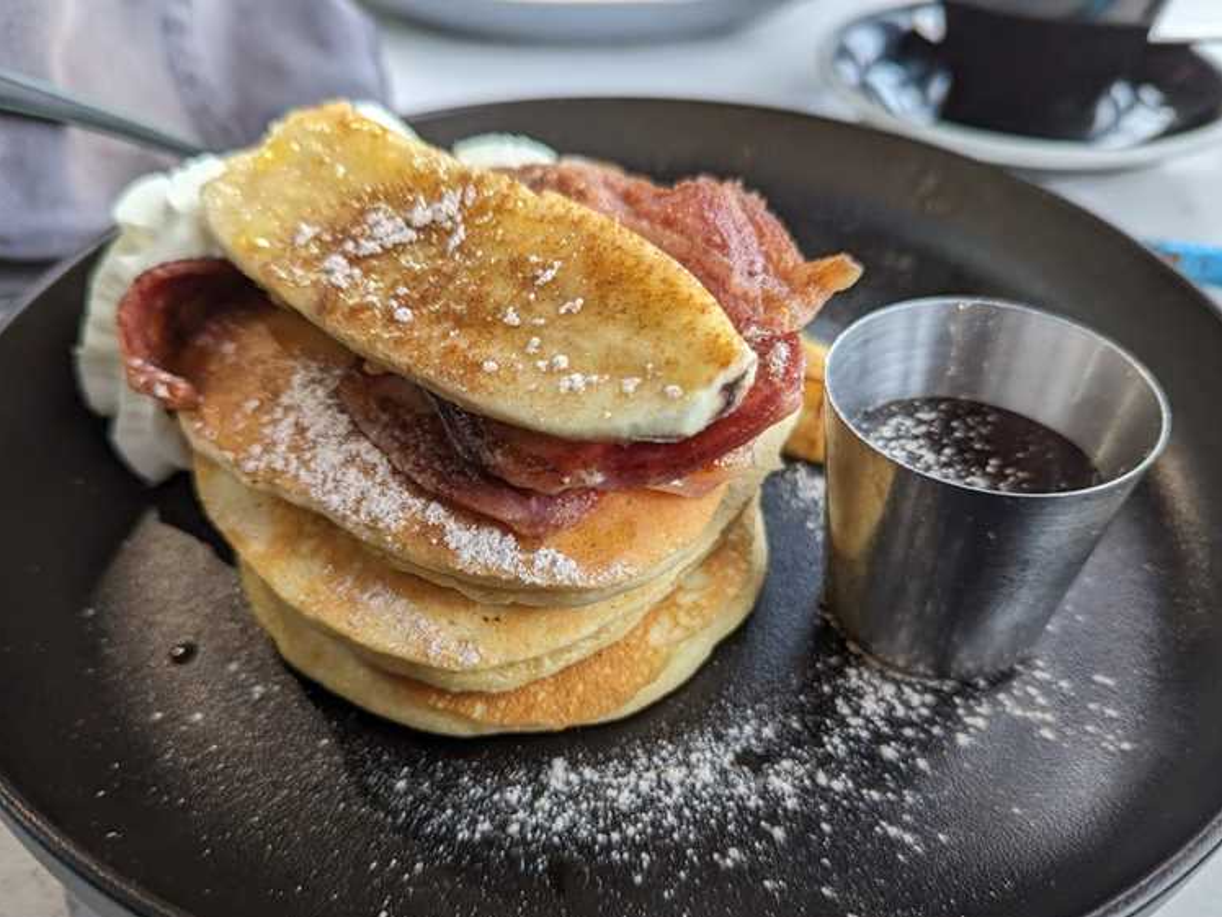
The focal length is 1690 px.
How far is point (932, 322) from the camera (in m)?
0.354
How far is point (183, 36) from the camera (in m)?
0.476
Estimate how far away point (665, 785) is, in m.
0.318
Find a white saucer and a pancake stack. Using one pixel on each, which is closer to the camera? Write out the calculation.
White saucer: pixel (1031, 144), depth ≈ 48.8 cm
Pancake stack: pixel (477, 419), depth ≈ 31.5 cm
Compare the depths: 31.5 < 48.8
Answer: pancake stack
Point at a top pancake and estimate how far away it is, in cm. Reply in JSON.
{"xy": [389, 510], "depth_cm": 31.7}
